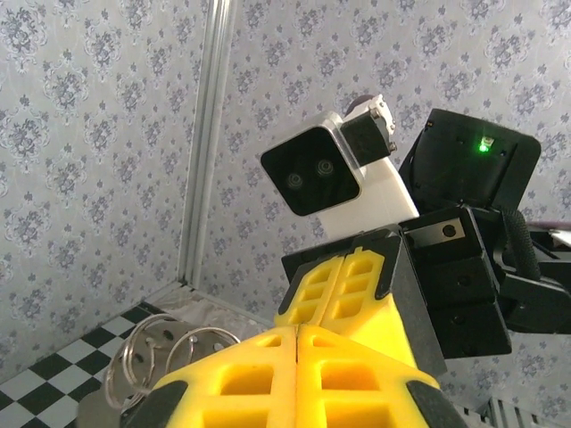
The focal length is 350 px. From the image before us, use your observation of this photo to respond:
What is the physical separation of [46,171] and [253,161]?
0.394 m

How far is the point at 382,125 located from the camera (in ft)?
0.537

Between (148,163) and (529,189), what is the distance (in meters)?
0.697

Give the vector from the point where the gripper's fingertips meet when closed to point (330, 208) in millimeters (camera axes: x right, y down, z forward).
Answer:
(20, -38, 90)

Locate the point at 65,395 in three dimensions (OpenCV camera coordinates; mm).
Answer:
(-304, 245, 469)

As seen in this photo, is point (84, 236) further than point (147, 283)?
No

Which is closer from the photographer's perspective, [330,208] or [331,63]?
[330,208]

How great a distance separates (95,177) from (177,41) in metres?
0.299

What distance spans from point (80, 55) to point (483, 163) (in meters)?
0.541

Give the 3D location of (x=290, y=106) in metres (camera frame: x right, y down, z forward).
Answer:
(0.001, -0.223, 0.722)

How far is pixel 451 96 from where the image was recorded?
61.0 cm

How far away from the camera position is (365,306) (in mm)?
120

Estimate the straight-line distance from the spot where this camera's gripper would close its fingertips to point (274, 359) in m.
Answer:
0.022

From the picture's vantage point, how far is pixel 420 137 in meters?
0.234

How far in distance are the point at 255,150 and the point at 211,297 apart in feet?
1.201

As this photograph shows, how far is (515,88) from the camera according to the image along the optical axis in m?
0.573

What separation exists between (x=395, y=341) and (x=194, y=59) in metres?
0.733

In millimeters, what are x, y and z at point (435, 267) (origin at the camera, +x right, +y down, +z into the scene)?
(68, 24, 161)

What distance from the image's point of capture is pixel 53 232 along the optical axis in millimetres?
539

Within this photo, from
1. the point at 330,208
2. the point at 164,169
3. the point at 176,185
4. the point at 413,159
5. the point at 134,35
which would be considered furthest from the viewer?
the point at 176,185

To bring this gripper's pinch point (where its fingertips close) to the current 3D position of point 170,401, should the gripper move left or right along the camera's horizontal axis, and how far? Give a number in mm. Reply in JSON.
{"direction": "left", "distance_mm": 21}

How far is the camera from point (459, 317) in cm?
15.9

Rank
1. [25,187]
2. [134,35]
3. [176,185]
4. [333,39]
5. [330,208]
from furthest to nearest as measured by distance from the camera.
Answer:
1. [176,185]
2. [333,39]
3. [134,35]
4. [25,187]
5. [330,208]

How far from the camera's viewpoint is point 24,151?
1.523ft

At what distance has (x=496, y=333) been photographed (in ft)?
0.498

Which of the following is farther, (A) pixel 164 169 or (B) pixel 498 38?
(A) pixel 164 169

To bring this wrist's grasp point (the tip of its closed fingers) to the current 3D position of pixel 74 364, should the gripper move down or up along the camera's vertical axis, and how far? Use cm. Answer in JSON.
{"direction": "down", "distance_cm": 19.0}
